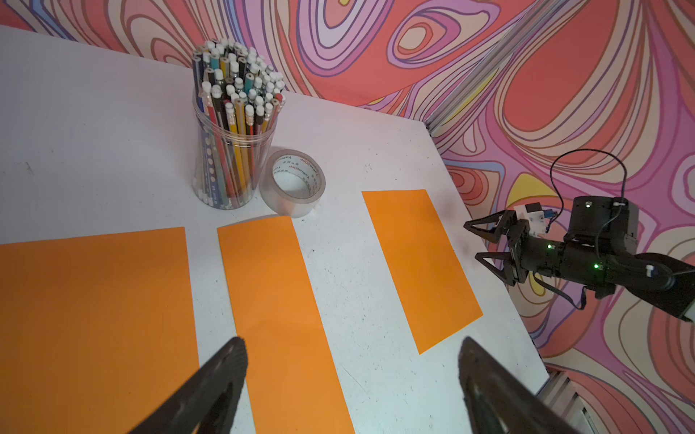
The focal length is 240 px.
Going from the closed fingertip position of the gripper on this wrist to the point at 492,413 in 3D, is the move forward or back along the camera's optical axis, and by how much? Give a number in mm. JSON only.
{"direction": "back", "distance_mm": 18}

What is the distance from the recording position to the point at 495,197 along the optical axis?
2.245 feet

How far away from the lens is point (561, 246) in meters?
0.40

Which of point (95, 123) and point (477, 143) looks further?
point (477, 143)

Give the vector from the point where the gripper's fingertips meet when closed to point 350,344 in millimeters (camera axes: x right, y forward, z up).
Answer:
(4, 259, -128)

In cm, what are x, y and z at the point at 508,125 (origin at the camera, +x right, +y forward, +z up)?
(42.8, 64.9, 22.2)

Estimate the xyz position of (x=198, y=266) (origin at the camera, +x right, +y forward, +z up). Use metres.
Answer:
(-0.187, 0.303, -0.061)

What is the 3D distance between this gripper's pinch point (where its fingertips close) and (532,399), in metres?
0.06

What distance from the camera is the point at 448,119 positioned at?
2.614ft

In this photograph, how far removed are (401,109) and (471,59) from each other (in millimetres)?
215

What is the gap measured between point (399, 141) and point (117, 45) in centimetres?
58.4

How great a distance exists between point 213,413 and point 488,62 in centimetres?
86.3

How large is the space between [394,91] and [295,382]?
26.06 inches

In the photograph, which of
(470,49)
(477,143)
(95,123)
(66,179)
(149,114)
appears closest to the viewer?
(66,179)

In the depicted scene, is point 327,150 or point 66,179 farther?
point 327,150

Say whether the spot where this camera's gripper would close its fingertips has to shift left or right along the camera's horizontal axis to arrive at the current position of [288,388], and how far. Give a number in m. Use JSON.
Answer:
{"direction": "left", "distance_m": 0.073}

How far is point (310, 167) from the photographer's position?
1.366 feet

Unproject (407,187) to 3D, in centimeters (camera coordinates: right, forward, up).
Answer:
(14.3, 59.0, 6.1)

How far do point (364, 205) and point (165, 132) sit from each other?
1.128 ft

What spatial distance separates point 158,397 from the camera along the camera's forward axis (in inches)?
9.36

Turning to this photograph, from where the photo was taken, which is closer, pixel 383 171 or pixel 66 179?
pixel 66 179

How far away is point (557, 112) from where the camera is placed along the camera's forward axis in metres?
0.56

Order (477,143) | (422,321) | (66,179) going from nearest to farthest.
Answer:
(66,179) → (422,321) → (477,143)

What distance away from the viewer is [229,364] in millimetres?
83

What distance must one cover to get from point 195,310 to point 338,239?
22.3cm

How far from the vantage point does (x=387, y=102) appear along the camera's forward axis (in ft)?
2.28

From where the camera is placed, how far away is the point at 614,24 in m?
0.48
